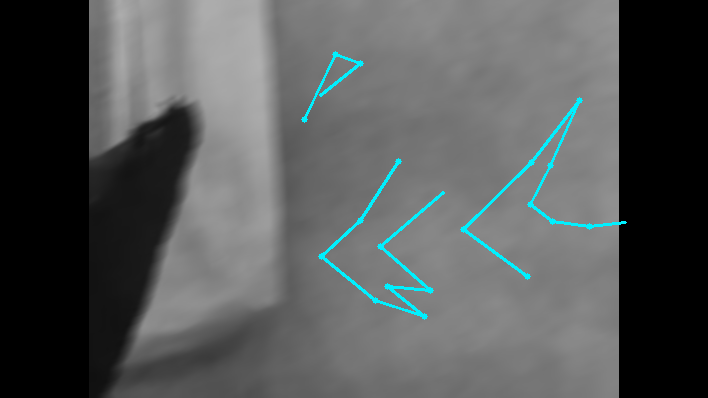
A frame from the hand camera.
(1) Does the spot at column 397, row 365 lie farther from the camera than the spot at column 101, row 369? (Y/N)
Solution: Y
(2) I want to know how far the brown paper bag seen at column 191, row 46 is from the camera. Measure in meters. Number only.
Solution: 0.184
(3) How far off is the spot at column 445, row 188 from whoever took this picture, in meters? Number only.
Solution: 0.271
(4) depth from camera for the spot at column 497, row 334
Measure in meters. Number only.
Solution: 0.270
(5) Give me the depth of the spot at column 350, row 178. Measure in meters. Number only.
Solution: 0.259
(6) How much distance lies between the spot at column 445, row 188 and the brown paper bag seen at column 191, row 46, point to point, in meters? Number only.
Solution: 0.137
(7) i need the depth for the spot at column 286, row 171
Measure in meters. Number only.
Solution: 0.252
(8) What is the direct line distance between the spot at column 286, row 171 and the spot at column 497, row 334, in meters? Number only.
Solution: 0.118
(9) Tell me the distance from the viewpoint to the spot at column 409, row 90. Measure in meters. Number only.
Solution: 0.271
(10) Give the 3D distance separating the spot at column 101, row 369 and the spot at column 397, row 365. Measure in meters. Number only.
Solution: 0.180
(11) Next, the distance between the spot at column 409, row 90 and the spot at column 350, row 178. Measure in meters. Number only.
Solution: 0.046
